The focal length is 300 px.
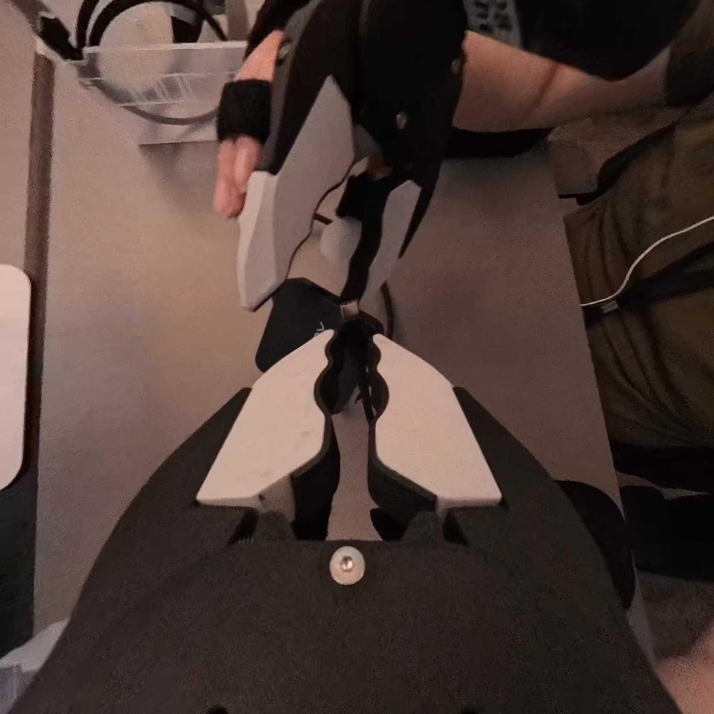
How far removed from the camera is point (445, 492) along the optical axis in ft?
0.214

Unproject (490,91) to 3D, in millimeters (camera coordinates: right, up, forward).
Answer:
(124, 247, 279)

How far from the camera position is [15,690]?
7.77 inches

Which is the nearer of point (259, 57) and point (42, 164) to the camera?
point (259, 57)

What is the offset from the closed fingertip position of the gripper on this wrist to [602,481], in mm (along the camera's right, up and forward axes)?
(258, -138, 169)

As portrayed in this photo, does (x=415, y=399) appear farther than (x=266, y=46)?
No

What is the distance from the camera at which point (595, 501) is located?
0.977 ft

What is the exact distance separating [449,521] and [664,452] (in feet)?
1.935

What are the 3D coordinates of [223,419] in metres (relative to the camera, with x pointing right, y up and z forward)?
(-0.037, -0.017, 0.083)

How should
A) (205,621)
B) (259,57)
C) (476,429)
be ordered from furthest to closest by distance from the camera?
(259,57) > (476,429) > (205,621)

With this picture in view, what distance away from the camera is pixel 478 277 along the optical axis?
0.340m

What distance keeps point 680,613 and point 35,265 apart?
1789 millimetres

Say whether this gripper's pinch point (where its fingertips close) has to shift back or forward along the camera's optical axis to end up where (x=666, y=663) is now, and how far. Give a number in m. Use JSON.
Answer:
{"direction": "forward", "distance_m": 0.085}

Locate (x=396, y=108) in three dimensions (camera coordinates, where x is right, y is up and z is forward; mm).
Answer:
(17, 107, 129)

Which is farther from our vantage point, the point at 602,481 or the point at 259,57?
the point at 602,481

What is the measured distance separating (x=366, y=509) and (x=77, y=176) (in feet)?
1.568

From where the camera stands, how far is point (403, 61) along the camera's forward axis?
121mm

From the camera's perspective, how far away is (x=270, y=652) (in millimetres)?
41

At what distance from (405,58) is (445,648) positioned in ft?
0.592

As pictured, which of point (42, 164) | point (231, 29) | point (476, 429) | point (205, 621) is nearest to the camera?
point (205, 621)

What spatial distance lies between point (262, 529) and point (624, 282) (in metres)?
0.425

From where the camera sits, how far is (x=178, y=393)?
306 millimetres

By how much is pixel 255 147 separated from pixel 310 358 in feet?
0.299

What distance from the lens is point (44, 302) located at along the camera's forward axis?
0.313 meters

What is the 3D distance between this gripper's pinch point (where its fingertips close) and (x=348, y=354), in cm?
0.9

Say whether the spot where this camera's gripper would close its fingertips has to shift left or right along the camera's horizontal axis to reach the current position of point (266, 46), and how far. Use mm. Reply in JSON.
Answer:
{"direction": "left", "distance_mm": 38}

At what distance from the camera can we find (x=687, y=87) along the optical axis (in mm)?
265
